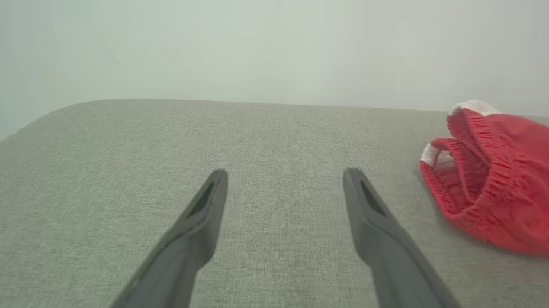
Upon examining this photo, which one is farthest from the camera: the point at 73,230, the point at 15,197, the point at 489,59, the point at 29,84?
the point at 29,84

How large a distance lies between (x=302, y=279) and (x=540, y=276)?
0.525ft

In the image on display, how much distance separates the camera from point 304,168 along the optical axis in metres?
0.275

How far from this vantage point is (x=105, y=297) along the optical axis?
0.172m

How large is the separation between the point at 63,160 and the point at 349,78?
48.8 cm

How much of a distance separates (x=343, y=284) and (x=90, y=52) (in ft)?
2.082

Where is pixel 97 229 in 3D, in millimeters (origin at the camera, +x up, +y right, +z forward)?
(-56, -132, 215)

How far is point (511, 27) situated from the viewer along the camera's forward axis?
1.676 feet

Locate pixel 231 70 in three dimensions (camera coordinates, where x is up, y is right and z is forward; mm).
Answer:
(167, -84, 583)

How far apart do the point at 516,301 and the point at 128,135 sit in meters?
0.376

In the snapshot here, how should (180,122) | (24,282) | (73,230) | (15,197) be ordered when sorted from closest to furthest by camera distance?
(24,282) < (73,230) < (15,197) < (180,122)

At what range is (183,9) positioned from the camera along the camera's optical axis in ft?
1.745

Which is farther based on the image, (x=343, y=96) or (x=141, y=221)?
(x=343, y=96)

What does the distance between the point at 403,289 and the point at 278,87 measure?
0.560 m

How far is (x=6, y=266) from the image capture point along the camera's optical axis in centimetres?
19.1

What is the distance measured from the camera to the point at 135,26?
0.551m

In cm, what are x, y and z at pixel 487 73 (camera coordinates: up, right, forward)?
(16.1, 41.9, 55.5)

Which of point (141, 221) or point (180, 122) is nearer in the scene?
point (141, 221)

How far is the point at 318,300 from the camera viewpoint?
168mm

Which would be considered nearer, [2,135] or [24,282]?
[24,282]

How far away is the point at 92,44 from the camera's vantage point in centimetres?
57.0

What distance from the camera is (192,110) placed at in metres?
0.409

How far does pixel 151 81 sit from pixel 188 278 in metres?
0.603
